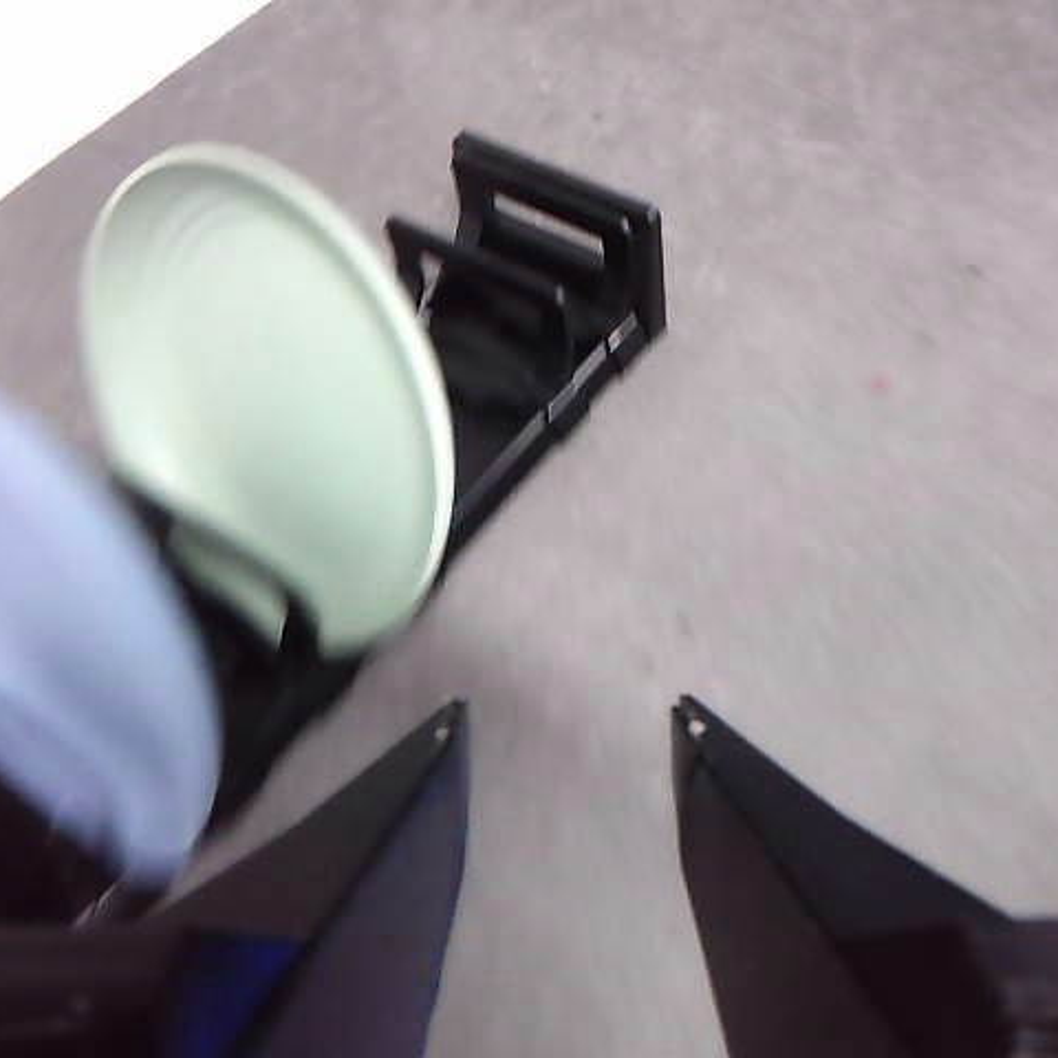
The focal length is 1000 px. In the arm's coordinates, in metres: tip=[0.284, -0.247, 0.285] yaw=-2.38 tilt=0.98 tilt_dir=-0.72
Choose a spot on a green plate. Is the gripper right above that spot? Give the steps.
Green plate: at (267, 375)
Going straight down, the gripper lands at: (675, 1046)
Gap right in the picture ≈ -0.143 m
Gap up in the picture ≈ 0.229 m
Picture right, in the arm's axes = (cos(yaw), sin(yaw)) = (cos(-2.38), sin(-2.38)) = (-0.724, -0.690)
Picture up, in the arm's axes = (-sin(yaw), cos(yaw)) = (0.690, -0.724)
Move = gap right * picture right + gap up * picture up = -0.143 * (-0.724, -0.690) + 0.229 * (0.690, -0.724) = (0.262, -0.067) m
Goal = tip + move = (0.284, -0.247) + (0.262, -0.067) = (0.546, -0.314) m
Distance to move = sqrt(0.262^2 + (-0.067)^2) = 0.270 m
Lined up (within 0.02 m)? 0.270 >= 0.02, so no
